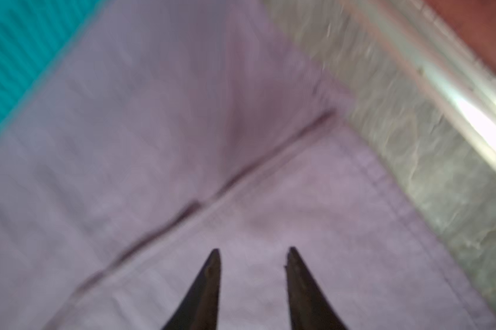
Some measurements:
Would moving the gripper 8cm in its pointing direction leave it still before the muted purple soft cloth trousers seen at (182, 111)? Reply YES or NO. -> YES
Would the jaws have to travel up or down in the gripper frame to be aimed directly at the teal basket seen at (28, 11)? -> up
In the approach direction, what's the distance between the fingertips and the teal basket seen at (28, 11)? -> 9.4cm
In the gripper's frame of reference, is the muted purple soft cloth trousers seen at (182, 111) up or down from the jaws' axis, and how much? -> 3.9cm up
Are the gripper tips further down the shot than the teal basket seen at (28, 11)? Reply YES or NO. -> YES
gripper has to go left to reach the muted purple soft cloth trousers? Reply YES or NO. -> YES
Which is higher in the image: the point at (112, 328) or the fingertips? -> the fingertips
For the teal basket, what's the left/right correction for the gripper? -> 15.1cm to the left
